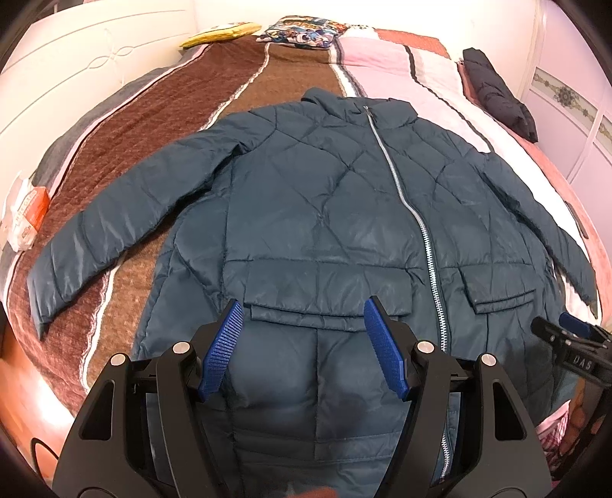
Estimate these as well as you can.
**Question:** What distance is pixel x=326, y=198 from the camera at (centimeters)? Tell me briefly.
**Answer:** The camera is 24.2 cm from pixel x=326, y=198.

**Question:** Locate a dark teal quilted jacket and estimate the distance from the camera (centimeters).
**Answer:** x=326, y=214, 22.9 cm

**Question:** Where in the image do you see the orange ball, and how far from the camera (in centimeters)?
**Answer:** I don't see an orange ball.

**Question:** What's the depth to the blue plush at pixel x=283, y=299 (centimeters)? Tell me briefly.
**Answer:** I can't tell, because I don't see any blue plush.

